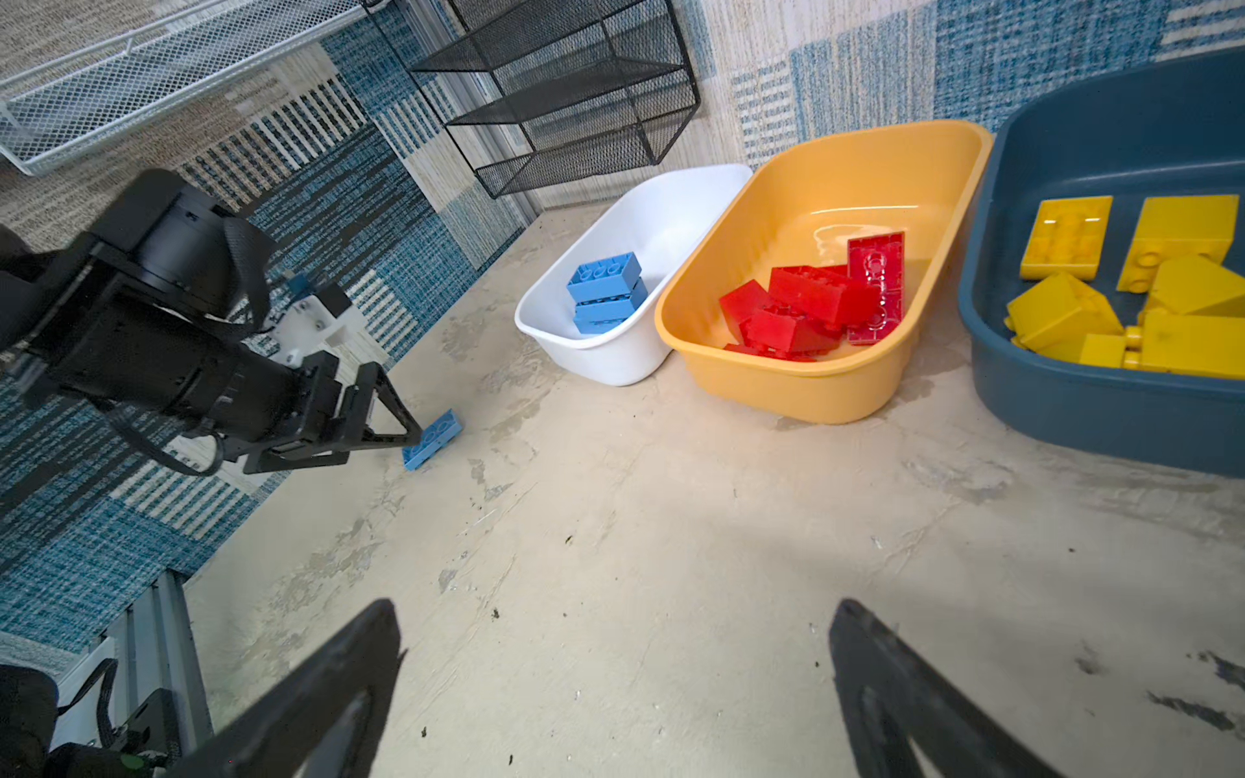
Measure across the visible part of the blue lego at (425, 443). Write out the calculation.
True span ~ 6.8 cm
Edges: (404, 462), (457, 418)
Apparent span = sqrt((457 - 404)**2 + (462 - 418)**2) = 69 px
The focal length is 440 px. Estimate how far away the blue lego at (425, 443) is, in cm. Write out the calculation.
Distance from the camera = focal length * true span / apparent span = 440 * 6.8 / 69 = 43.4 cm
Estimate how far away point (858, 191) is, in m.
0.380
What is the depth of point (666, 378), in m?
0.371
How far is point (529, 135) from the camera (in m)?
0.723
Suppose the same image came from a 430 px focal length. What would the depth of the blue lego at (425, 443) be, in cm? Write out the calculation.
Distance from the camera = focal length * true span / apparent span = 430 * 6.8 / 69 = 42.4 cm
